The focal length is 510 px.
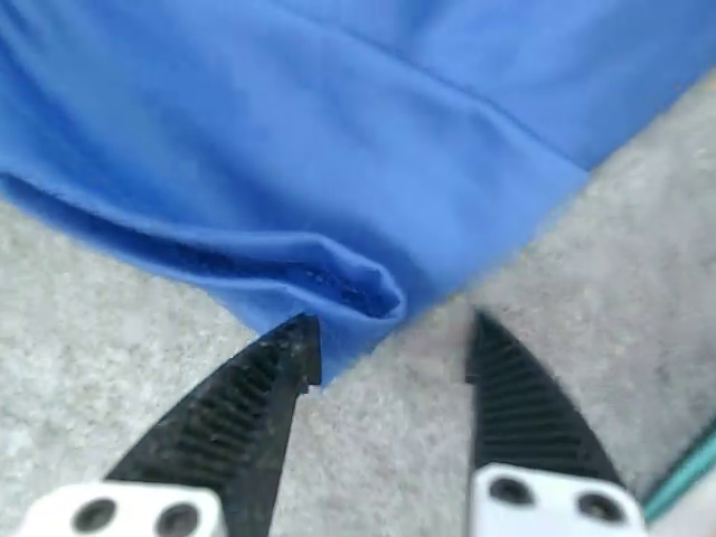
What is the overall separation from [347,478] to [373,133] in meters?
0.108

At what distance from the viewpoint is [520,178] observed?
0.399ft

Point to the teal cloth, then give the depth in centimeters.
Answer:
(688, 476), 15.5 centimeters

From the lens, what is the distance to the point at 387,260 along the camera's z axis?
0.128 metres

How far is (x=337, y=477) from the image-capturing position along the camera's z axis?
0.529 feet

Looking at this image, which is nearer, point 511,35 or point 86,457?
point 511,35

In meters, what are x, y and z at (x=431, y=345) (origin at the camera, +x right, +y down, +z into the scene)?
(0.023, 0.023, 0.142)

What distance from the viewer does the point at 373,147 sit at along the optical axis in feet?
0.387

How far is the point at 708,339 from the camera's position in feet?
0.467

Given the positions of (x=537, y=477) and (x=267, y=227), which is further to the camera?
(x=267, y=227)

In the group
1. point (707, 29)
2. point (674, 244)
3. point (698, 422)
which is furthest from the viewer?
point (698, 422)

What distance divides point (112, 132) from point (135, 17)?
0.085ft

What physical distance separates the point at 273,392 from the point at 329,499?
0.080 meters

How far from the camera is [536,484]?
7.6cm

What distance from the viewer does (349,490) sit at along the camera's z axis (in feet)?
0.536

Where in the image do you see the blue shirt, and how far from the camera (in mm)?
(336, 280), 131 mm

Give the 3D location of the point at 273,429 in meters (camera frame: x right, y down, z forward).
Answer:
(-0.015, 0.032, 0.099)

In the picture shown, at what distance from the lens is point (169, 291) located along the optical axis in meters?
0.136

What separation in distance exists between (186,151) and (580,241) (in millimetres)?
100
